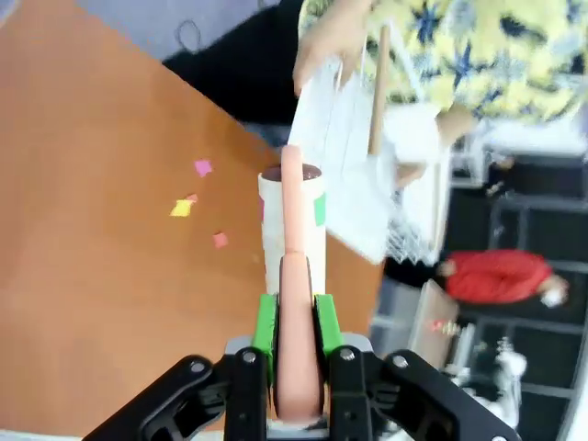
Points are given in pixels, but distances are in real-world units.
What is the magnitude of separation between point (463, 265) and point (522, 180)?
3.59m

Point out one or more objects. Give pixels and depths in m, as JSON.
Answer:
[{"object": "scraps", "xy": [182, 208], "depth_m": 0.507}]

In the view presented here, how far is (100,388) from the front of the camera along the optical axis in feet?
1.31

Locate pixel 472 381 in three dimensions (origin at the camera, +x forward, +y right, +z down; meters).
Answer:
(3.718, 2.429, 2.117)

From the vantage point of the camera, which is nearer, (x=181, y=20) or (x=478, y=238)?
(x=181, y=20)

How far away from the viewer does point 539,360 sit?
3.24m

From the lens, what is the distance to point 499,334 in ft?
12.32

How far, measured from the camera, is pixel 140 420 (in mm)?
69

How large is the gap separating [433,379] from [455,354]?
14.235 ft

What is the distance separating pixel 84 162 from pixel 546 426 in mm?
5033

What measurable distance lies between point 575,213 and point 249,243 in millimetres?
5252

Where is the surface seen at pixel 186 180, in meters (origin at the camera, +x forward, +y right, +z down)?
(0.507, -0.171, -0.072)

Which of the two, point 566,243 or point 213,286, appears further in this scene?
point 566,243

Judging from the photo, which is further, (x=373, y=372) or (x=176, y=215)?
(x=176, y=215)

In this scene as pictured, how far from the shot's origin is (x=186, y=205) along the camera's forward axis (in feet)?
1.69

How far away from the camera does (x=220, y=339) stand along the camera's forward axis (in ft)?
1.91

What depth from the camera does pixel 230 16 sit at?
1503mm

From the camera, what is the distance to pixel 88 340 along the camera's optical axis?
39.0 cm
